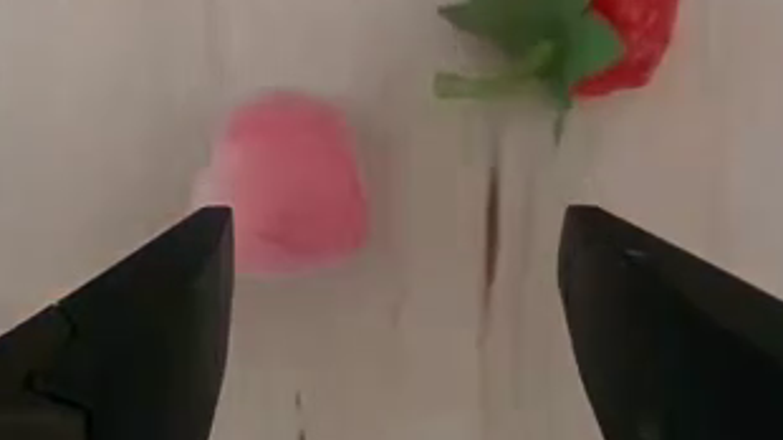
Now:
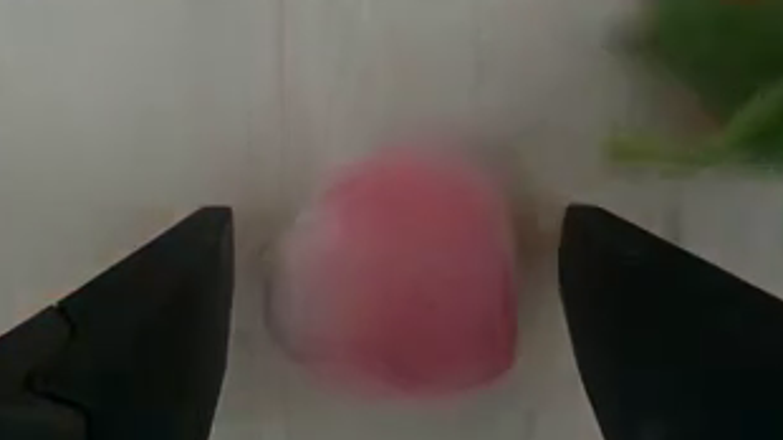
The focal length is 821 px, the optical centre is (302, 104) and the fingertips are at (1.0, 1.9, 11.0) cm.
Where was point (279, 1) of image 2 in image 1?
out of view
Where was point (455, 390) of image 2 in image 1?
[332, 257]
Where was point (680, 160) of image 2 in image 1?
[482, 91]
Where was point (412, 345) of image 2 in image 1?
[296, 230]
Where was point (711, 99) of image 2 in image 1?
[499, 47]
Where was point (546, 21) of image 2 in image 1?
out of view
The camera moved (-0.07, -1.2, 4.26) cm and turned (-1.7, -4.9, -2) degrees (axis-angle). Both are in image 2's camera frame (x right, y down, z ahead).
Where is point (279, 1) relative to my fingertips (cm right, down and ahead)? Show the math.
Same point in image 1: out of view, so can't triangulate
Depth ≈ 11.1 cm
Right of the camera = (x - centre x) * depth / focal length = (279 - 302) * 11.1 / 821 = -0.3 cm
Down from the camera = (y - centre y) * depth / focal length = (1 - 104) * 11.1 / 821 = -1.4 cm
From the fingertips = (right, down, depth) - fingertips = (-0.3, -1.4, 11.1) - (1.0, 1.9, 11.0) = (-1.3, -3.3, 0.1) cm
If I closed now, would that point be between the fingertips? no
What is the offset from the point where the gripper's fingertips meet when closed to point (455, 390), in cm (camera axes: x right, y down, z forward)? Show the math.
Same point in image 1: (332, 257)
Lens distortion: small
With the camera's turn undone = (332, 257) rotated by (1.7, 4.9, 2) degrees = (397, 235)
Disparity in y = 235 - 390 = -155 px
Pixels from centre = 235 - 104 = 131 px
Depth = (focal length * move down - pixels from centre * move ahead) / disparity = (821 * (-1.2) - 131 * 4.26) / (-155) = (-985.2 - 558.06) / (-155) = -1543.26 / (-155) = 10.0 cm
Right of the camera = (x - centre x) * depth / focal length = (455 - 302) * 10.0 / 821 = 1.9 cm
Down from the camera = (y - centre y) * depth / focal length = (390 - 104) * 10.0 / 821 = 3.5 cm
From the fingertips = (right, down, depth) - fingertips = (1.9, 3.5, 10.0) - (1.0, 1.9, 11.0) = (0.9, 1.6, -1.0) cm
If I closed now, would that point be between the fingertips? maybe
